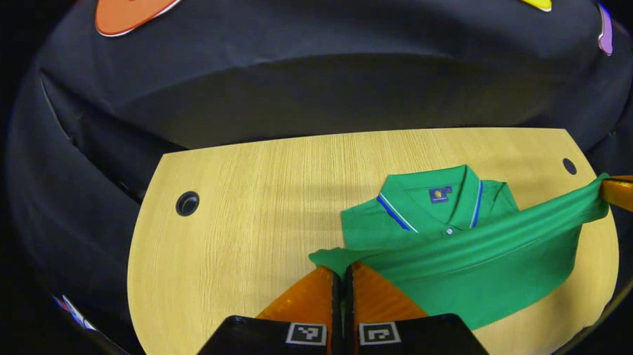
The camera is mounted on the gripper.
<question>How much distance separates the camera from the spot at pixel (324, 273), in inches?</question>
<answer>5.3 in.</answer>
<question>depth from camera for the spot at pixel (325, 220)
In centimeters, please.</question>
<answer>30.7 cm.</answer>
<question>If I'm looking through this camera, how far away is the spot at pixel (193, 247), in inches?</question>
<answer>12.3 in.</answer>
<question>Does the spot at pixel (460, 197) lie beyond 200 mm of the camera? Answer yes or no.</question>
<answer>Yes.</answer>
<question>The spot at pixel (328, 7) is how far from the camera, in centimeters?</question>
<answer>17.0 cm.</answer>
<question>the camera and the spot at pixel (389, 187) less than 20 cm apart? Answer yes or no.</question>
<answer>No.</answer>
